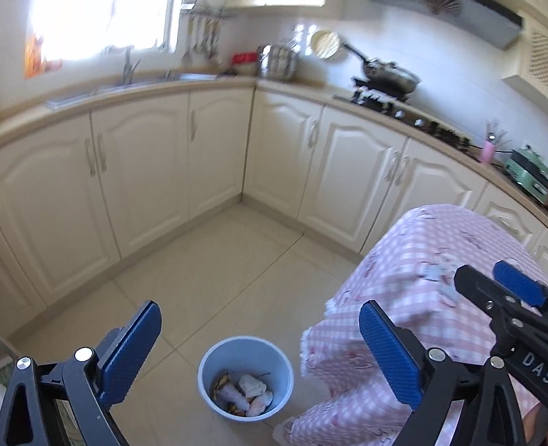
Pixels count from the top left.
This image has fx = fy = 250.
Say how far the blue bin at column 245, row 378 is from the pink checked tablecloth at column 412, row 277. Answer in centimetres. No need to be exact. Digits only. 67
Which one is less deep in the scene, point column 255, row 22 or the blue bin at column 245, row 378? blue bin at column 245, row 378
I want to know how far point column 429, row 90 is from the camera. Answer in centimetres. No need to be exact. Digits only. 114
Camera-to-pink checked tablecloth at column 412, row 277 range? Answer in centimetres. No need to be exact. Digits only. 31
Which is closer to the camera if you compare point column 359, row 268 and point column 285, row 86? point column 359, row 268
